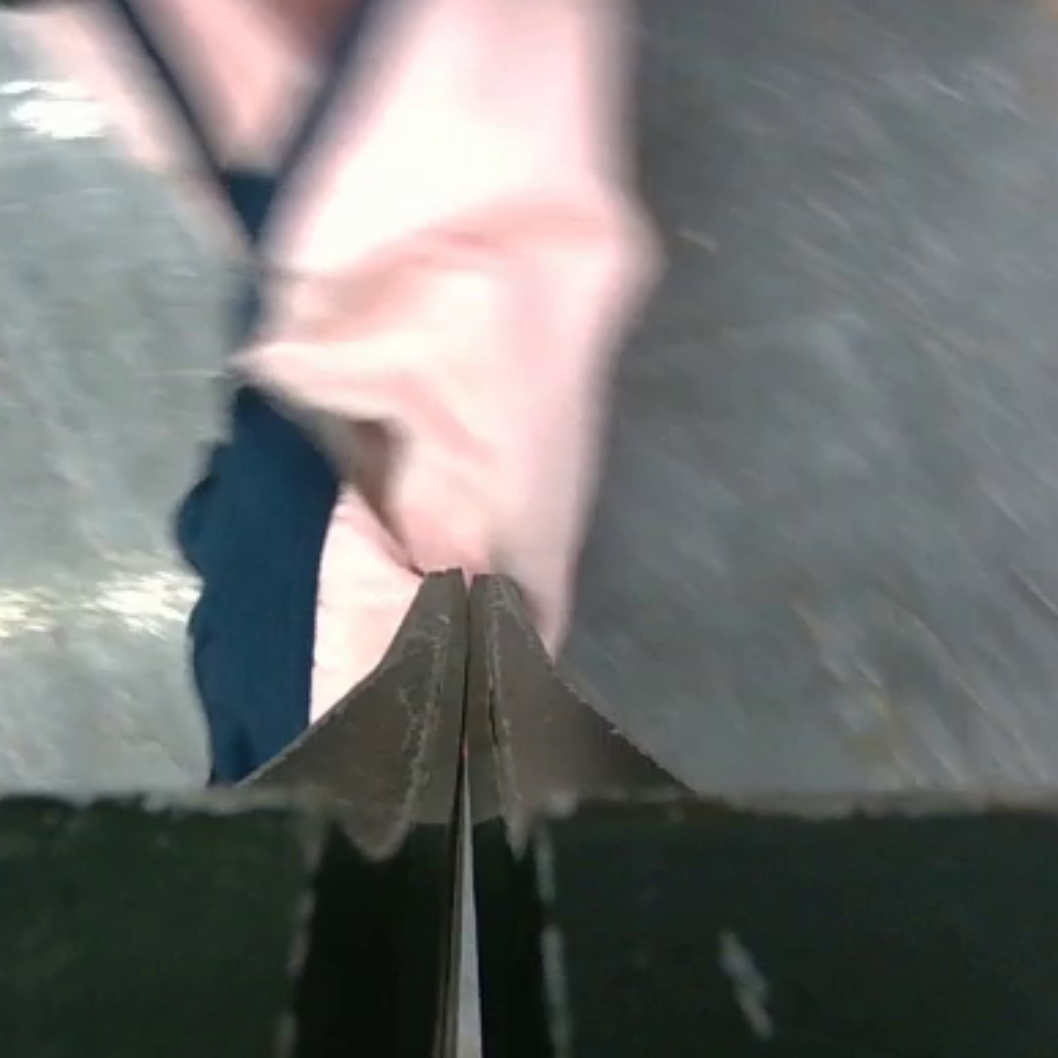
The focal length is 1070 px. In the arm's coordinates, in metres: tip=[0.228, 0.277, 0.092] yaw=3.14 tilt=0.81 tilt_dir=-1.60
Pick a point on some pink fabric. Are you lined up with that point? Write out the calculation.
Pink fabric: pixel (463, 252)
Where the gripper would land if lowered vertically: (462, 529)
Error right in the image ~ 0.000 m
Error up in the image ~ 0.050 m
Image right, in the arm's axes = (cos(yaw), sin(yaw)) = (cos(3.14), sin(3.14)) = (-1.000, 0.002)
Image up, in the arm's axes = (-sin(yaw), cos(yaw)) = (-0.002, -1.000)
Move = error right * image right + error up * image up = 0.000 * (-1.000, 0.002) + 0.050 * (-0.002, -1.000) = (0.000, -0.050) m
New position = tip + move = (0.228, 0.277) + (0.000, -0.050) = (0.228, 0.227) m
Length of the move = sqrt(0.000**2 + (-0.050)**2) = 0.050 m
Lined up (within 0.02 m)? 0.050 >= 0.02, so no
